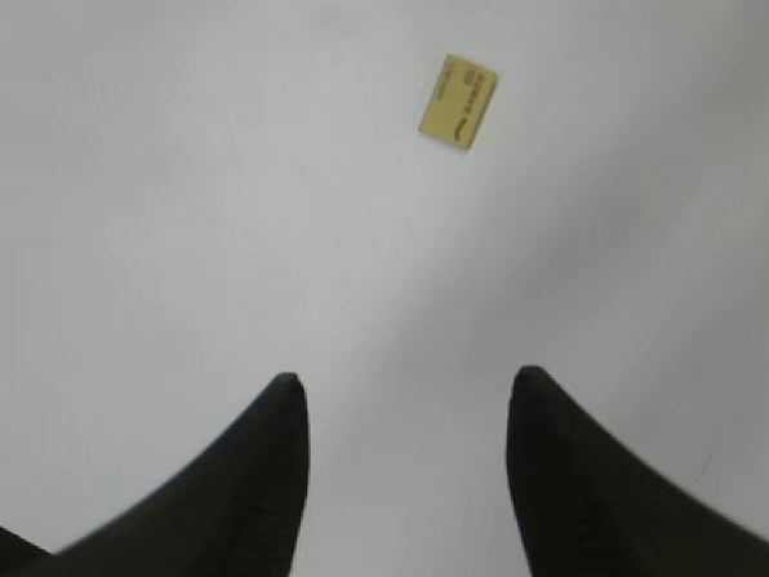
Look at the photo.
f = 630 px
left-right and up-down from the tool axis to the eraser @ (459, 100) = right: 2.3 cm, then up: 3.7 cm
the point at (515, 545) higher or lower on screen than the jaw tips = lower
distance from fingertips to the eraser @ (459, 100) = 16.0 cm
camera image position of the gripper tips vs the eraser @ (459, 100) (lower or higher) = lower
